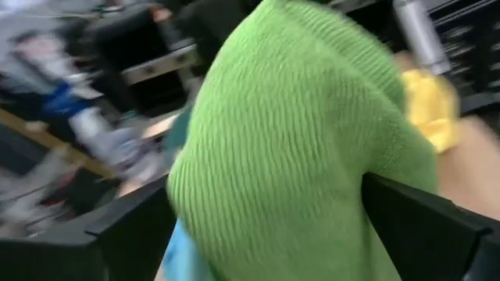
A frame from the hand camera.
<question>Find the offset of the bright green towel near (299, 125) from the fingertip point, expressed in the gripper frame.</question>
<answer>Right by 0.006 m; up by 0.032 m; back by 0.016 m.</answer>
